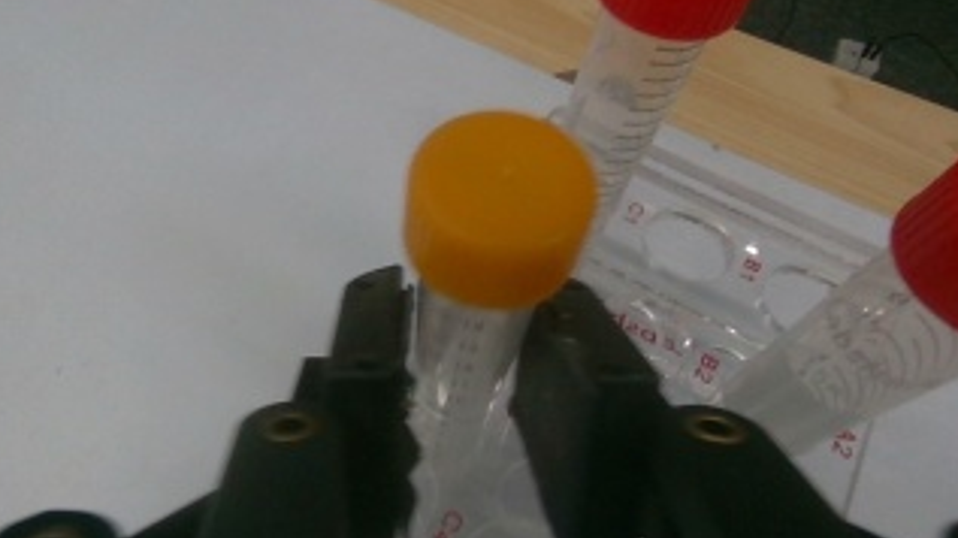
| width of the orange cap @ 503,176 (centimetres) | 1.7 |
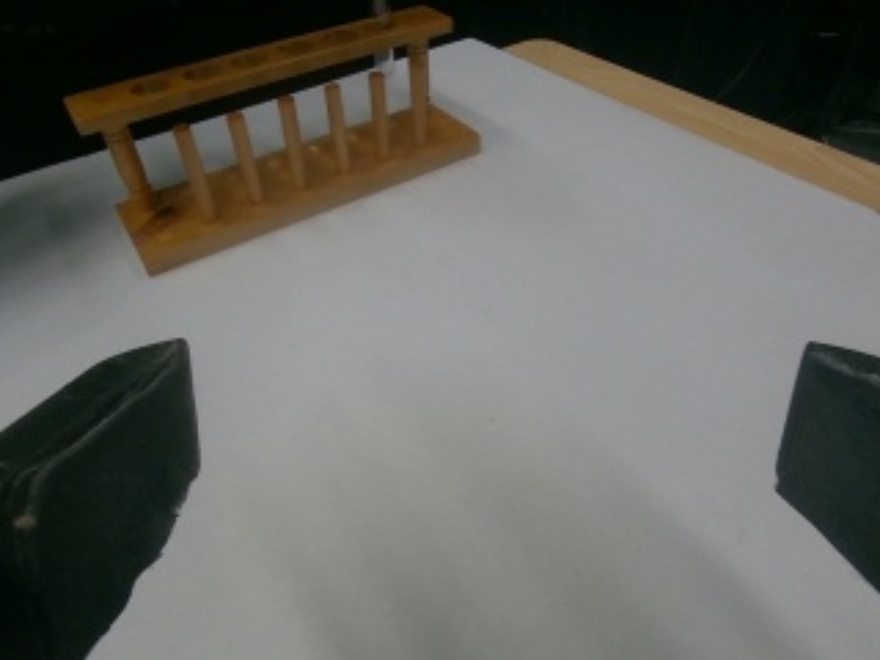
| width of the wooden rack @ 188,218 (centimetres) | 10.4 |
